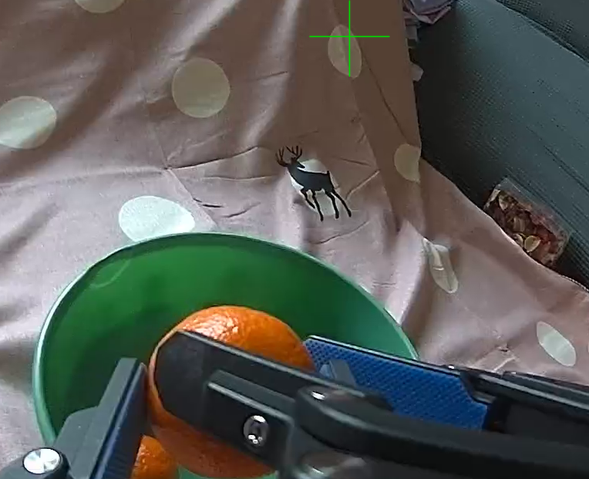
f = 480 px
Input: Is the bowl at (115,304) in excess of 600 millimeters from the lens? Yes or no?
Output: no
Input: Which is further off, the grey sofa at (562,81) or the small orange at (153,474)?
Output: the grey sofa
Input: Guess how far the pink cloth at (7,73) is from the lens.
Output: 404 millimeters
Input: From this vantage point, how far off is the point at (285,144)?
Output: 531 millimeters
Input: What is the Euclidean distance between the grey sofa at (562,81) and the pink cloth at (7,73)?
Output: 766 millimeters
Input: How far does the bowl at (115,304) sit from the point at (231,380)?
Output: 207 millimeters
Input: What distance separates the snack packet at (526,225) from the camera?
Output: 561 millimeters
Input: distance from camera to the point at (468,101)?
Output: 664 millimeters
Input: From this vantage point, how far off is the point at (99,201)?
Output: 394 millimeters
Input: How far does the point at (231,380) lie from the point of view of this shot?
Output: 81 millimeters
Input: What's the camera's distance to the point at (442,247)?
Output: 538 millimeters
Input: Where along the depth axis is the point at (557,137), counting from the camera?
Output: 608 millimeters
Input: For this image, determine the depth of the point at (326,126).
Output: 553 millimeters
